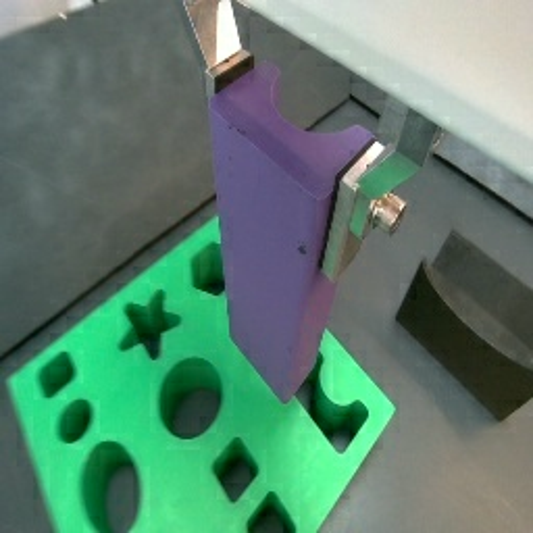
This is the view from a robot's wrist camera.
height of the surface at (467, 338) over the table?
Roughly 1.8 inches
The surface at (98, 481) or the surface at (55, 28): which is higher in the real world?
The surface at (55, 28)
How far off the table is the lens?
Roughly 12.1 inches
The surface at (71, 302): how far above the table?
Roughly 0.0 inches
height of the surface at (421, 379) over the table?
Roughly 0.0 inches
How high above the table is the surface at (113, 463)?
Roughly 0.6 inches
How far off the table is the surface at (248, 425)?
Roughly 1.9 inches
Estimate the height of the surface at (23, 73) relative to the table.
Roughly 5.4 inches
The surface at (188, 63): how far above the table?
Roughly 4.0 inches
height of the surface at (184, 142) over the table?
Roughly 2.0 inches
